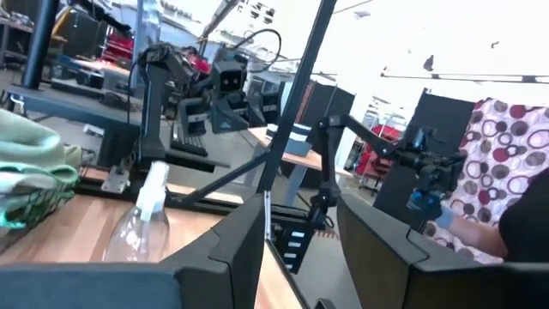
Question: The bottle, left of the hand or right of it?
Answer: left

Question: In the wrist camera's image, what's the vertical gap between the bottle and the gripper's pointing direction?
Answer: down by 15.5 centimetres

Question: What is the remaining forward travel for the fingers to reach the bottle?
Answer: approx. 19.2 centimetres

